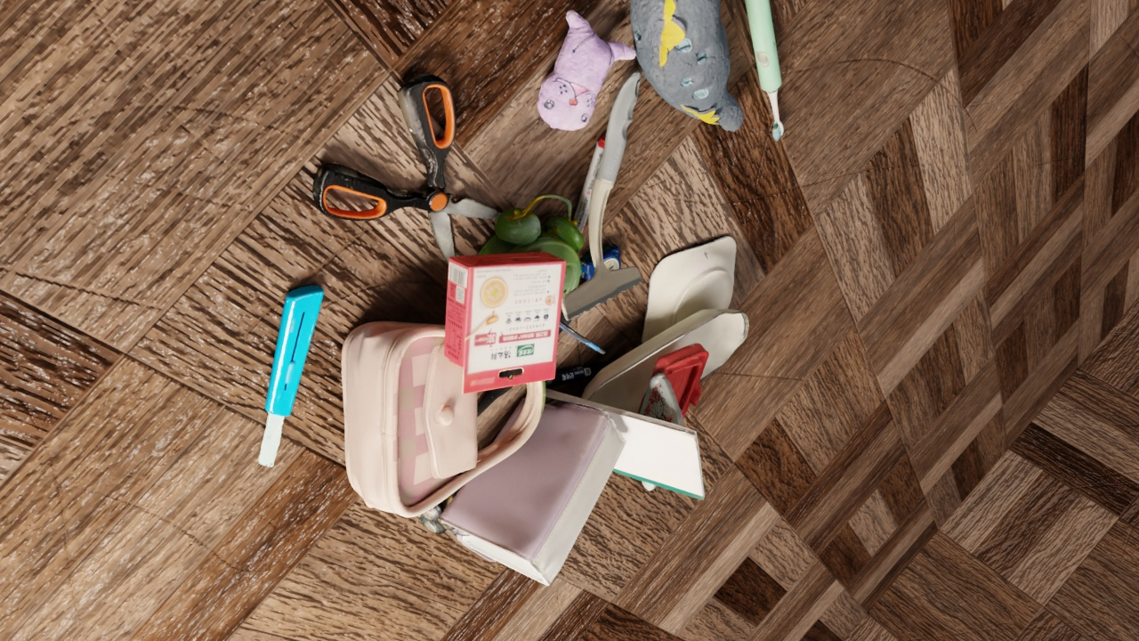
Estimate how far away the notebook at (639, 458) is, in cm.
104.5
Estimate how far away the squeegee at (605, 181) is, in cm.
88.2
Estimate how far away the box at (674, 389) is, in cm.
108.8
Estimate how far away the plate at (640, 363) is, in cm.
110.4
